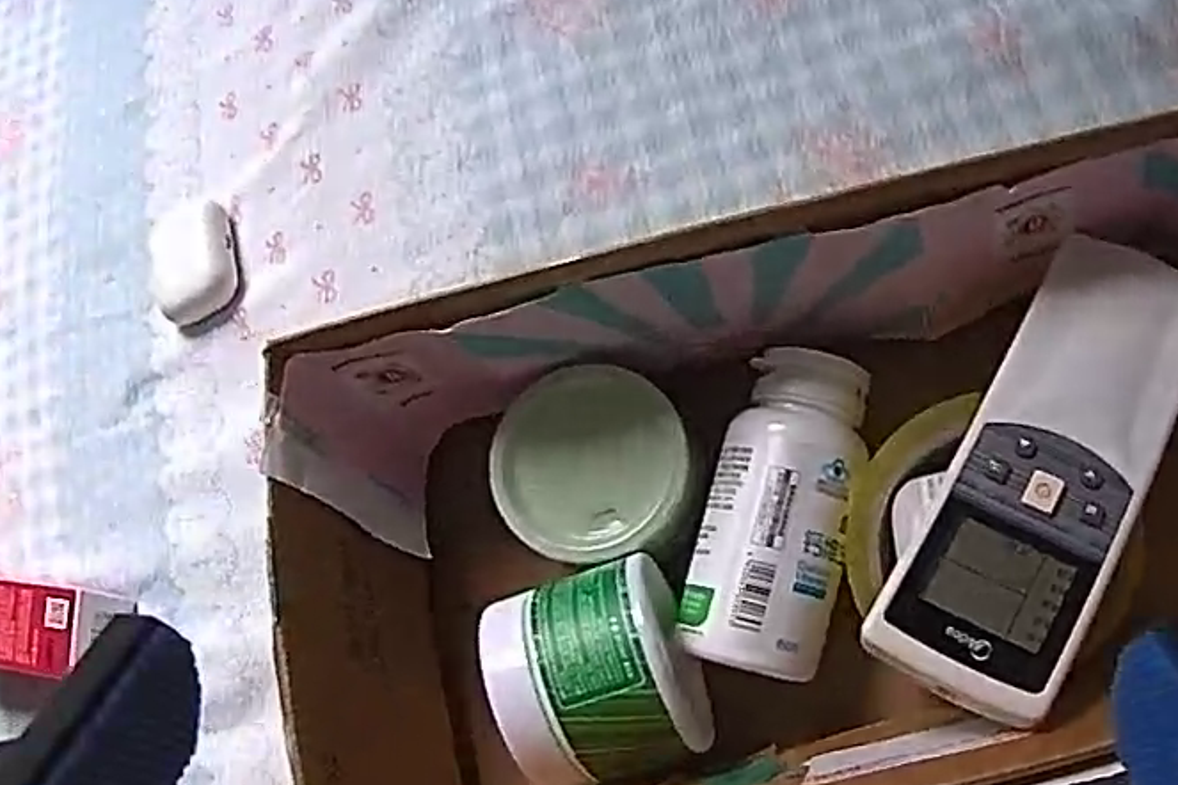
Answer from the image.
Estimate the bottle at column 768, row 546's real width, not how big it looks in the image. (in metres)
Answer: Close to 0.045 m.
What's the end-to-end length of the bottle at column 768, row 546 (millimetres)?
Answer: My estimate is 107 mm.
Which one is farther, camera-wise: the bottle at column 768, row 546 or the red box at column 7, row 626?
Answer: The red box, I'd say.
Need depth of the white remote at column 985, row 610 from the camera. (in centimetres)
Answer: That's 28.1 cm.
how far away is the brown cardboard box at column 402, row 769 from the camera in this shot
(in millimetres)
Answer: It's 343 mm away.
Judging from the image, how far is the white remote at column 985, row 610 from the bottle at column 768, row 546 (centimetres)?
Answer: It comes to 7.9 cm.
